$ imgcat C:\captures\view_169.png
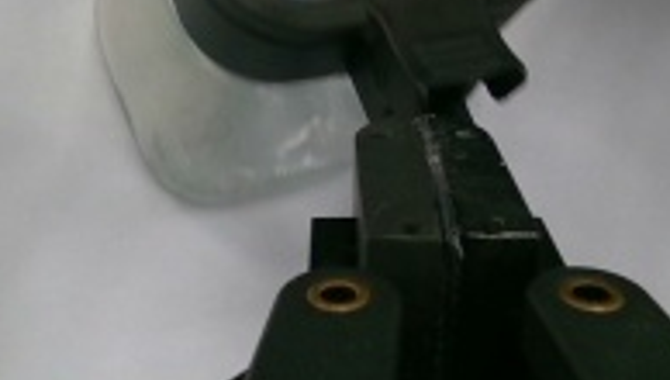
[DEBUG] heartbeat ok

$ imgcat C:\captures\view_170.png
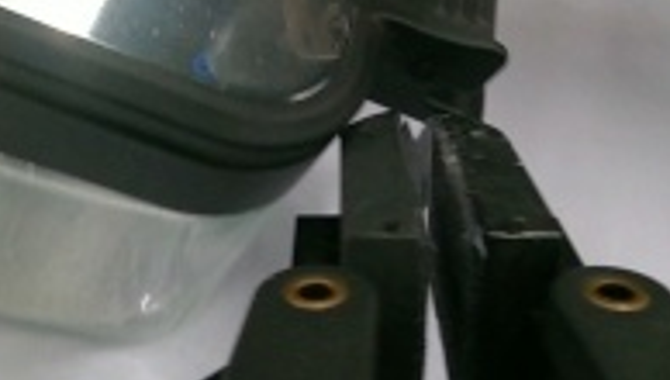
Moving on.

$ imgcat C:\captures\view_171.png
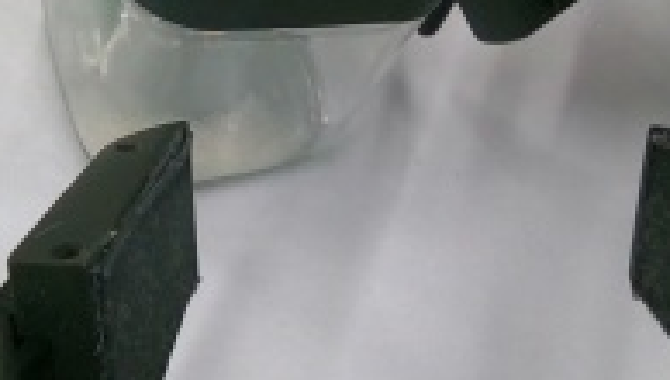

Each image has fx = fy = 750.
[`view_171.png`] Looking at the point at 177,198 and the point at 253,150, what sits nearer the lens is the point at 177,198.
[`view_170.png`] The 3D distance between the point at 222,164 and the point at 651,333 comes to five centimetres.
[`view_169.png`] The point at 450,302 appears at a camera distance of eight centimetres.
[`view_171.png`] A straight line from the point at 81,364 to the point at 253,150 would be twelve centimetres long.
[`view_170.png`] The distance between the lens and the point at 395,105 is eleven centimetres.
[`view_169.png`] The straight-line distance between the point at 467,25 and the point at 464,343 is five centimetres.
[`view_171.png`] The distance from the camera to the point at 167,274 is nine centimetres.
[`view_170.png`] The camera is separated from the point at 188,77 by eight centimetres.
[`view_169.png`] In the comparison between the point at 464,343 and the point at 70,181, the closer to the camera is the point at 464,343.
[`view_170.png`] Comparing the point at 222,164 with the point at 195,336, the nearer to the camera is the point at 222,164.
